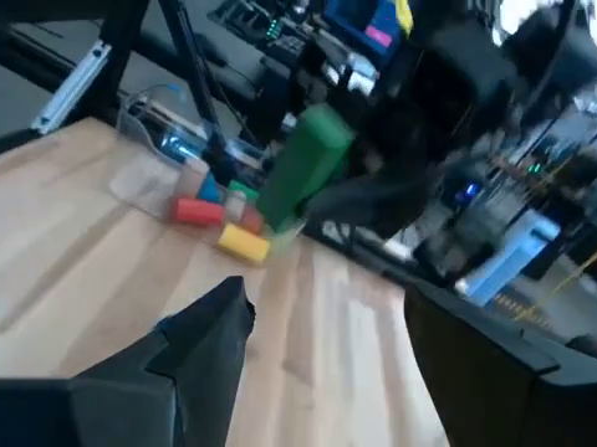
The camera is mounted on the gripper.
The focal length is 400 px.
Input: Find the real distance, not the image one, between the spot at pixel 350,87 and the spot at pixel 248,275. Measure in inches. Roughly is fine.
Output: Approx. 12 inches.
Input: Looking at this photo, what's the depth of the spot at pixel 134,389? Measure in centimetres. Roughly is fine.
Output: Approx. 5 centimetres.
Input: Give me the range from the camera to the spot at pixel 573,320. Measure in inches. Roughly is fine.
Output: Approx. 152 inches.
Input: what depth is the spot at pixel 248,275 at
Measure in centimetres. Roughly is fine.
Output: Approx. 50 centimetres.
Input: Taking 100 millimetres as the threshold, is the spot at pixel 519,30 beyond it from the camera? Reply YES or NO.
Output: YES.
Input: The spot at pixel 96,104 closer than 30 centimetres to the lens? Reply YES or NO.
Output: NO.
